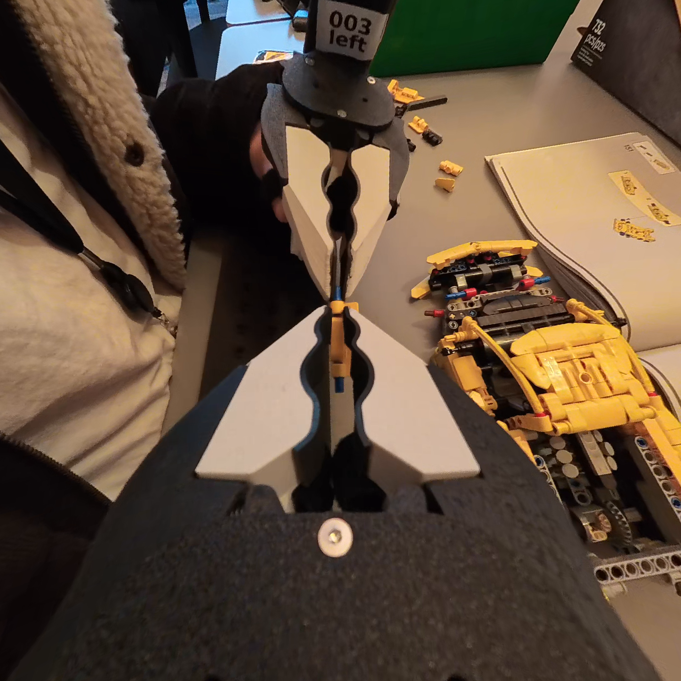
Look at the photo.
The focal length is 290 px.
dist the blue pin seen at (337, 293) to point (253, 120) in centimetres? Answer: 18.8 cm
Please compute the straight-line distance between the open instruction booklet seen at (575, 228) and point (276, 100). Answer in centimetres. Answer: 29.9 cm
how far is point (10, 194) from point (70, 245) in real life
Answer in centimetres. Answer: 3.2 cm
Distance from camera to the open instruction booklet seen at (575, 228) minus distance to the blue pin seen at (337, 293): what is it in centimetres? Answer: 13.5 cm
In terms of depth, which comes first from the camera: point (76, 77) or point (243, 102)? Answer: point (76, 77)
Along the viewing direction, how far away is point (276, 100) in centimetres? Answer: 16.6 cm
What depth would a depth sensor at the camera report for point (10, 194) in centimetres? Answer: 14.2 cm
Let me know the depth of point (70, 245). Answer in centimetres. Answer: 17.0 cm
